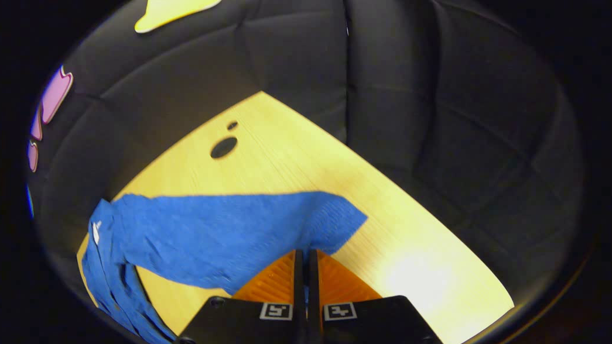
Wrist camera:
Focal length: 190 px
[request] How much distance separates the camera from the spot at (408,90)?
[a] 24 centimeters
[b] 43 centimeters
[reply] [b] 43 centimeters
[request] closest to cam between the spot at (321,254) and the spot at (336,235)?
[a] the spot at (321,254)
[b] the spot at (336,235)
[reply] [a] the spot at (321,254)
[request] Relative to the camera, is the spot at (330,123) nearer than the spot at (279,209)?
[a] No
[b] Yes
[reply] [a] No
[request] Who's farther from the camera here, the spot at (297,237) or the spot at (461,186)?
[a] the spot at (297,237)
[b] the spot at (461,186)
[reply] [b] the spot at (461,186)
